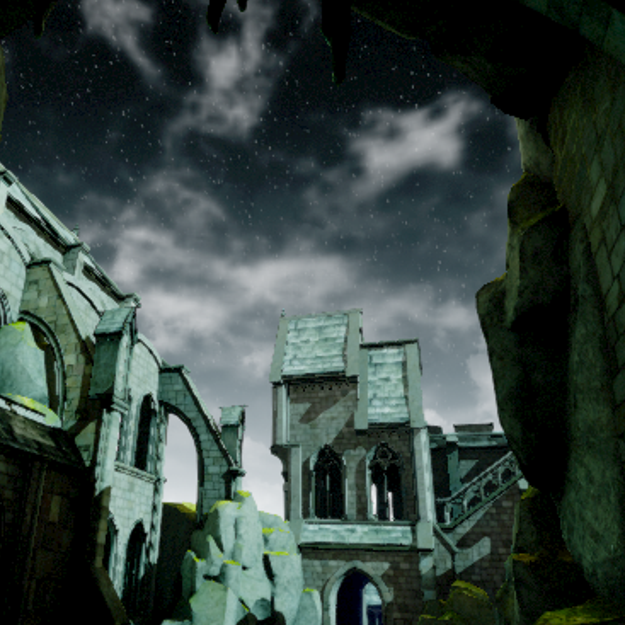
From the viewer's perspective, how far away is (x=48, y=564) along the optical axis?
44.6 ft

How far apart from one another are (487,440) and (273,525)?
1394 centimetres

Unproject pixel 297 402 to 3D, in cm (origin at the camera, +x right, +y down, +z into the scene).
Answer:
(-105, 570, 3359)

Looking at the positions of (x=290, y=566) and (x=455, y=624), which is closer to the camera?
(x=455, y=624)

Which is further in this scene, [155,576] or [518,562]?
[155,576]

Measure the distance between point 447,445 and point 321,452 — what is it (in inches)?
297

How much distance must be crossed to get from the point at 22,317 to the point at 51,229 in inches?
461

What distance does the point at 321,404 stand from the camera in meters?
33.3

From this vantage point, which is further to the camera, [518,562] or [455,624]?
[455,624]

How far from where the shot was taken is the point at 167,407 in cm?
2918

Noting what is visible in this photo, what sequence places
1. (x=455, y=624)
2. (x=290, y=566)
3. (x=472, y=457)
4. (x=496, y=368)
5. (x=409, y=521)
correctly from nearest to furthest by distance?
(x=496, y=368) → (x=455, y=624) → (x=290, y=566) → (x=409, y=521) → (x=472, y=457)

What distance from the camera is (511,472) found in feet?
106

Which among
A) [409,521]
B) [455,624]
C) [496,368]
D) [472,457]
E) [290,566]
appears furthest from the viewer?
[472,457]

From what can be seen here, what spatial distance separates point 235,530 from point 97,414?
1122 centimetres

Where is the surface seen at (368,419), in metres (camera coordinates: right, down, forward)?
(3.11, 6.35, 31.99)

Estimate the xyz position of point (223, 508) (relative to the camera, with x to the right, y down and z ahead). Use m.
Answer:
(-4.18, 9.28, 24.57)

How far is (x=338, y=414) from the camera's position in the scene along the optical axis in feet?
108

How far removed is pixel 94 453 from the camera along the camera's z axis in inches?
628

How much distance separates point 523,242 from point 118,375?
482 inches

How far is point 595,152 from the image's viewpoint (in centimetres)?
1028

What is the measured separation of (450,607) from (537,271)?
18.8m

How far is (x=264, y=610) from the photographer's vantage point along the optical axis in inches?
942

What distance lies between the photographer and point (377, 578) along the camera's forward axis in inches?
1088
